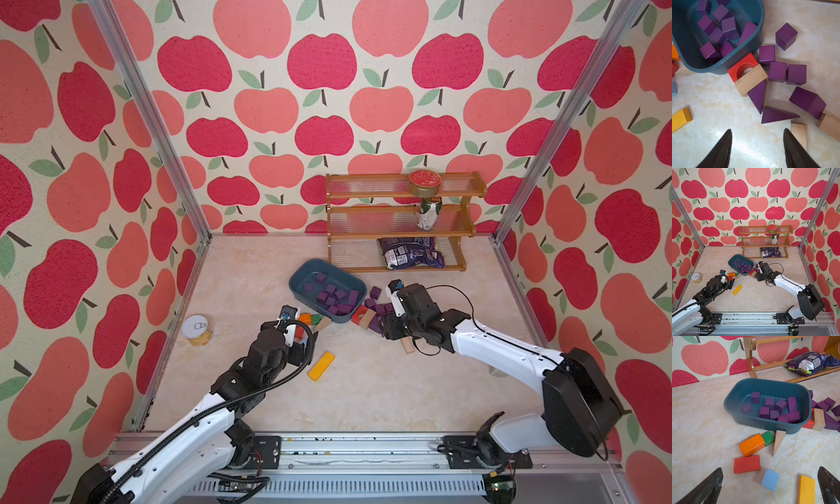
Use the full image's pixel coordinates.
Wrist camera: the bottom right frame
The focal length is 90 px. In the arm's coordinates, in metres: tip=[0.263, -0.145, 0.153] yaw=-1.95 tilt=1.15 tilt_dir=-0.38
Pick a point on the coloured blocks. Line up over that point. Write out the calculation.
Coloured blocks: at (751, 444)
Going straight down, the gripper lands at: (769, 485)
Error right in the image ≈ -0.044 m
Error up in the image ≈ 0.077 m
Image right, in the arm's axes = (cos(yaw), sin(yaw)) = (cos(-1.95), sin(-1.95)) = (-0.370, -0.929)
Image up, in the arm's axes = (-sin(yaw), cos(yaw)) = (0.929, -0.370)
Move = error right * image right + error up * image up = -0.044 * (-0.370, -0.929) + 0.077 * (0.929, -0.370) = (0.088, 0.012) m
Target = tip + move = (0.263, -0.145) + (0.088, 0.012) = (0.351, -0.133) m
Length of the move = sqrt(0.088^2 + 0.012^2) = 0.089 m
Already lined up (within 0.02 m)? 0.089 >= 0.02, so no
